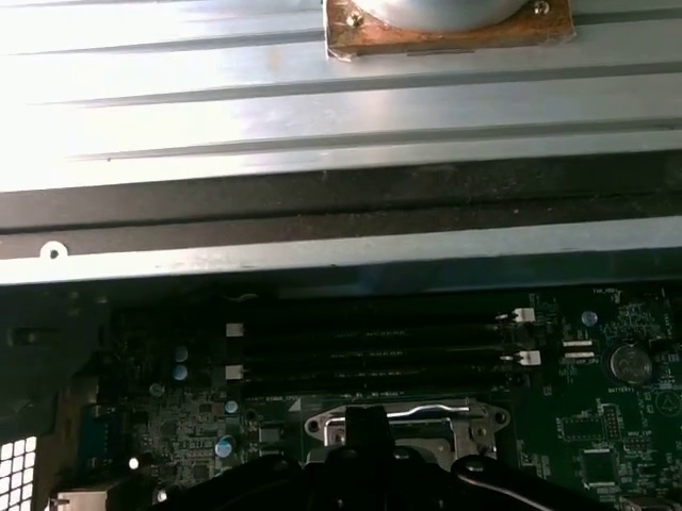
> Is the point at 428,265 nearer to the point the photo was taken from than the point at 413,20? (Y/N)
Y.
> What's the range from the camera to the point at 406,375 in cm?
21.5 centimeters.
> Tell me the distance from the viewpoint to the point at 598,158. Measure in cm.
7.8 centimeters.
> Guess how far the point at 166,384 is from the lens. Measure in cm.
22.0 centimeters.
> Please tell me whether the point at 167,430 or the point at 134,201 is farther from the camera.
The point at 167,430.
